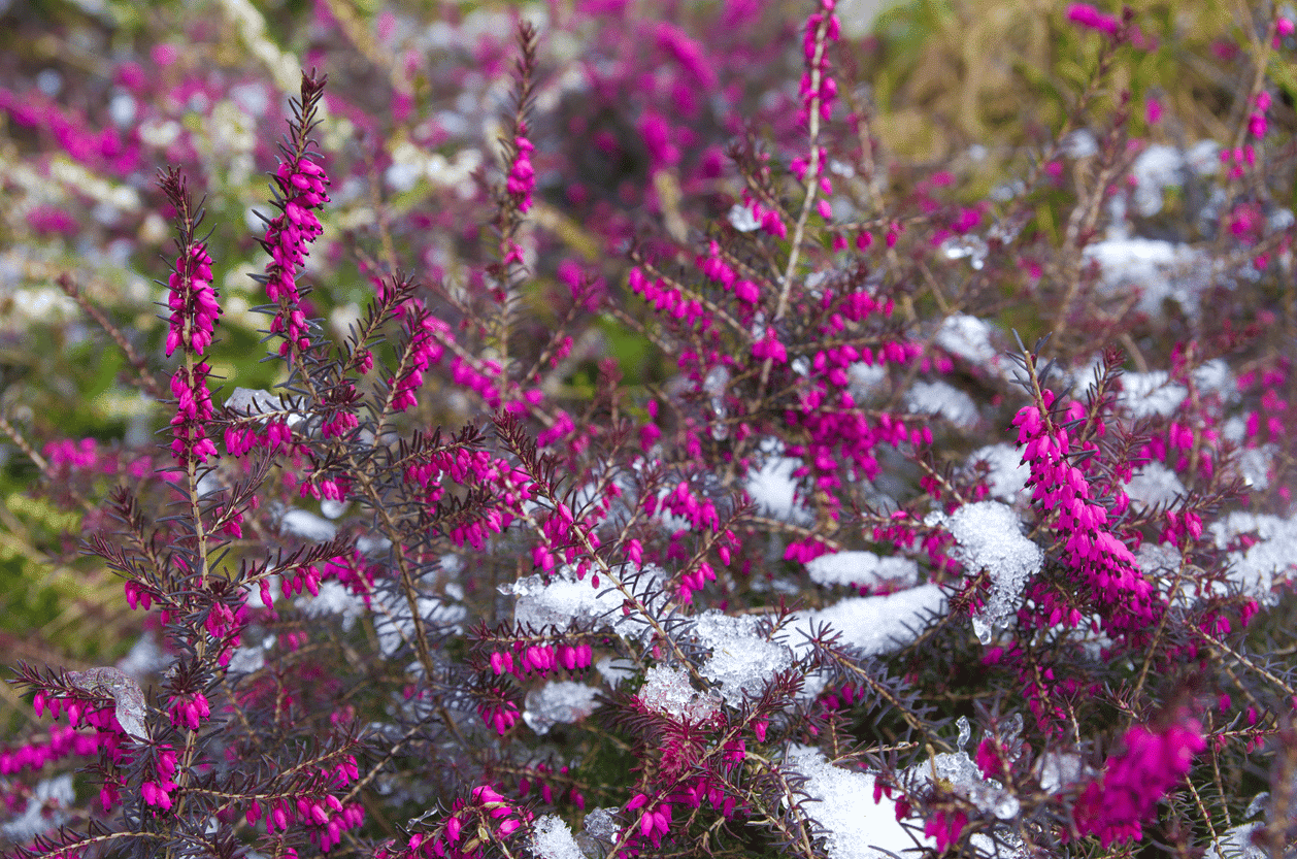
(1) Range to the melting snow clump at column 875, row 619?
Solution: about 24.7 cm
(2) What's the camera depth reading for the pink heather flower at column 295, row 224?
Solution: about 19.1 cm
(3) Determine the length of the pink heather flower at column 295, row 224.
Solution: about 5.3 cm
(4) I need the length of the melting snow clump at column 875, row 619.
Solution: about 3.8 cm
